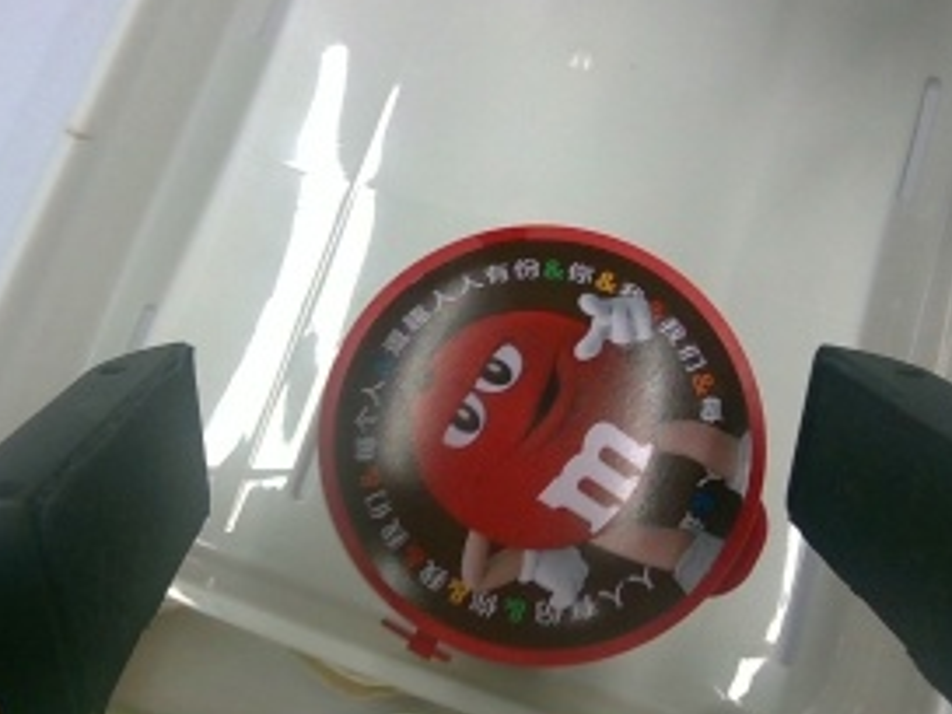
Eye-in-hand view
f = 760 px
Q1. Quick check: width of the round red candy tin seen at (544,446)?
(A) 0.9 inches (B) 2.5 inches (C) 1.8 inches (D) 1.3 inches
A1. (B) 2.5 inches

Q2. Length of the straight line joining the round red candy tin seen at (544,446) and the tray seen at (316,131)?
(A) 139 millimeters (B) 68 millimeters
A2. (A) 139 millimeters

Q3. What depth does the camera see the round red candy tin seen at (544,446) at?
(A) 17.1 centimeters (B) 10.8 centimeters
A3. (B) 10.8 centimeters

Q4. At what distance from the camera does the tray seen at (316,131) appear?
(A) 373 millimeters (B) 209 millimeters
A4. (B) 209 millimeters

